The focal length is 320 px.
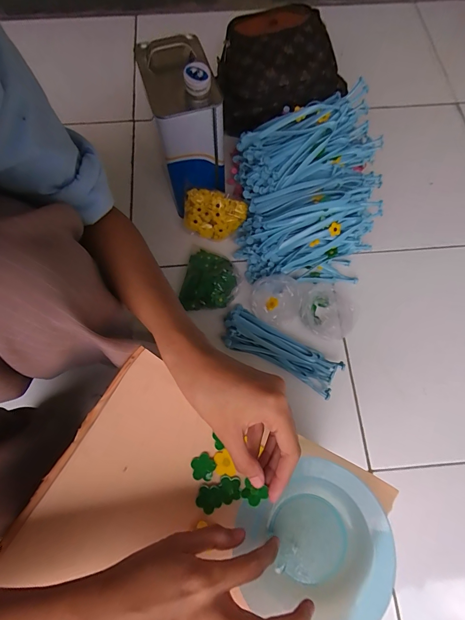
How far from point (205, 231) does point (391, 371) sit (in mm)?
434

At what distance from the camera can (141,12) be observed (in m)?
0.854

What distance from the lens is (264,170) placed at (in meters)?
0.578

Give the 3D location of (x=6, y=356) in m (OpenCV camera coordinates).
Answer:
(-0.156, 0.032, 0.224)

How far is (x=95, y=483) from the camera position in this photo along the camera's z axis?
0.298 metres

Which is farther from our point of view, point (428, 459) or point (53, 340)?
point (428, 459)

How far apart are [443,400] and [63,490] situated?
0.580 metres

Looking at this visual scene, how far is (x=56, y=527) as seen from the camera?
0.915 ft

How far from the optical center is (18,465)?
308mm

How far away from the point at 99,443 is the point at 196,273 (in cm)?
35.6

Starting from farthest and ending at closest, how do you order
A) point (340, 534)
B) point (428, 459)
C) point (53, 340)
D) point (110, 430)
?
1. point (428, 459)
2. point (110, 430)
3. point (340, 534)
4. point (53, 340)

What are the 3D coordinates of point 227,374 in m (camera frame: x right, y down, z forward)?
(-0.004, 0.049, 0.246)

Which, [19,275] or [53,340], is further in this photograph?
[53,340]

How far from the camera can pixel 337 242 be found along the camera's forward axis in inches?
22.71

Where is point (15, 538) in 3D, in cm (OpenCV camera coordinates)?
(-18.4, 19.4, 27.5)

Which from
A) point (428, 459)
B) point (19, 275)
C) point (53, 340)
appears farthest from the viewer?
point (428, 459)

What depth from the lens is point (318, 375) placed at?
560mm

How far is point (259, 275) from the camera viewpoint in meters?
0.617

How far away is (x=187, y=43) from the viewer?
0.493m

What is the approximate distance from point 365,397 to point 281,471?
38.9 cm

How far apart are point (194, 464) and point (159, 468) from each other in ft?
0.106

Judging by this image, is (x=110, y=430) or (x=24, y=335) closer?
(x=24, y=335)

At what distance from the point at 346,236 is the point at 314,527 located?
446 mm
